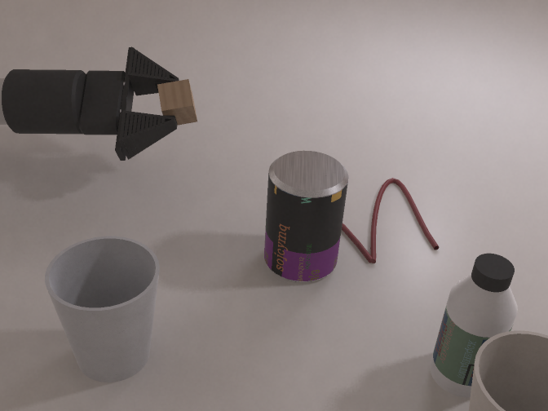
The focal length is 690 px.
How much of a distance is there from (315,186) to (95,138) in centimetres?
36.7

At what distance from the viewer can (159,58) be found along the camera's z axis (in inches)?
41.73

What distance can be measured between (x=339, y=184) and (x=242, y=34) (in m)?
0.603

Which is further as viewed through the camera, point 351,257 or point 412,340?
point 351,257

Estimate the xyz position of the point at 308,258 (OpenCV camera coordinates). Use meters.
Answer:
(0.033, 0.050, 0.651)

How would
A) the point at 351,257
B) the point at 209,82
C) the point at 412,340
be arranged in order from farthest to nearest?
the point at 209,82 > the point at 351,257 > the point at 412,340

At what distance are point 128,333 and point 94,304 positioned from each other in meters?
0.073

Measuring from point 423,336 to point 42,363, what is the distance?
0.330 metres

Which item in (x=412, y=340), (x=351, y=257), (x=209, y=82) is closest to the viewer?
(x=412, y=340)

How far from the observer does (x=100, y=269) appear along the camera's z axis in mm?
579

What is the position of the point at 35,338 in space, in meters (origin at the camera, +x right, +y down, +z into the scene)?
(-0.205, 0.114, 0.603)

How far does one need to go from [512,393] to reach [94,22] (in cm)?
91.0

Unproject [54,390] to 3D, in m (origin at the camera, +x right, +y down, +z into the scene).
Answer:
(-0.175, 0.148, 0.560)

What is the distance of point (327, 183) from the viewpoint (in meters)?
0.619

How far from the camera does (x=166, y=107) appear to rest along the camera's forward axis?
724 mm

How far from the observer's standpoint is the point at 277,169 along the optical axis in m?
0.633

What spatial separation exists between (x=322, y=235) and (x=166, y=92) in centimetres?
23.4

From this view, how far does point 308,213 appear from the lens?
2.030ft

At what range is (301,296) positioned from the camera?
2.160ft

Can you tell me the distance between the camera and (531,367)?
1.671 ft

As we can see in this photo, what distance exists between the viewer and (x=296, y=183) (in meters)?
0.616
